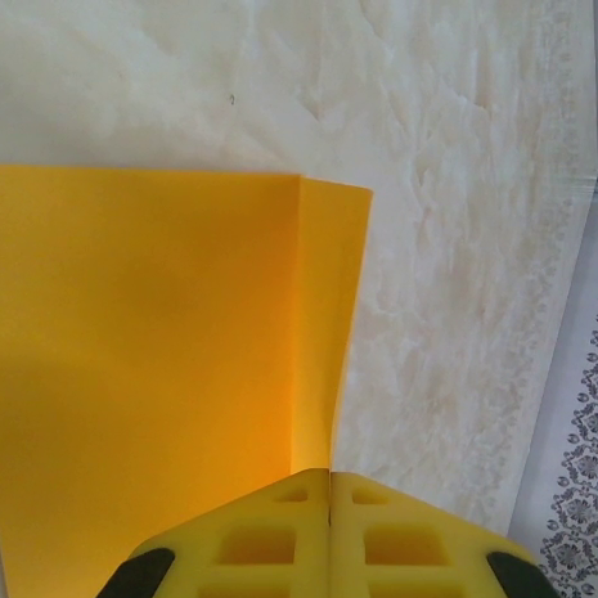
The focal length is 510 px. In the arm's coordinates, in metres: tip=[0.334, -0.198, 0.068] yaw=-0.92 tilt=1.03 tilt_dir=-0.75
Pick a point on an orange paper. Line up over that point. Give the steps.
Orange paper: pixel (158, 315)
Where the gripper would land: (147, 423)
Gap right in the image ≈ 0.007 m
Gap up in the image ≈ 0.025 m
Image right, in the arm's axes = (cos(yaw), sin(yaw)) = (cos(-0.92), sin(-0.92)) = (0.606, -0.796)
Image up, in the arm's axes = (-sin(yaw), cos(yaw)) = (0.796, 0.606)
Move = gap right * image right + gap up * image up = 0.007 * (0.606, -0.796) + 0.025 * (0.796, 0.606) = (0.024, 0.010) m
New position = tip + move = (0.334, -0.198) + (0.024, 0.010) = (0.358, -0.188) m
Distance to move = sqrt(0.024^2 + 0.010^2) = 0.026 m
Lined up already (within 0.02 m)? 0.026 >= 0.02, so no
